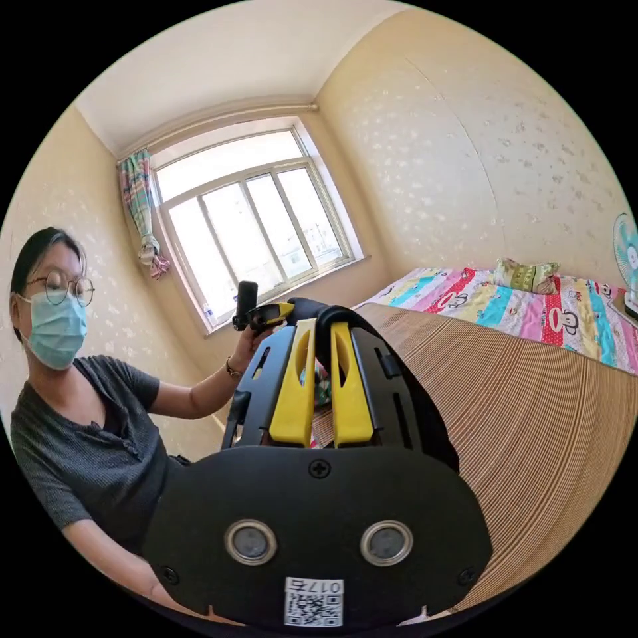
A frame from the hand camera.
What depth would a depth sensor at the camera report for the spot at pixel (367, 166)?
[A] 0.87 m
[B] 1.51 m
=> B
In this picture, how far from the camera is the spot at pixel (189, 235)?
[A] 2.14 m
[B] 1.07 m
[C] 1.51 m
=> C
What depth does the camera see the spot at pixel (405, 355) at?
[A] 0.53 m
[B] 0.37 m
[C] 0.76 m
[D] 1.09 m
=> C
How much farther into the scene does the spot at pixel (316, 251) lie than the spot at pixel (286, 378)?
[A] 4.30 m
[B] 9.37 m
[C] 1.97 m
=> C
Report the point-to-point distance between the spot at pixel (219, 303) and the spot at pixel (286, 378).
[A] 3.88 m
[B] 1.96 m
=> B
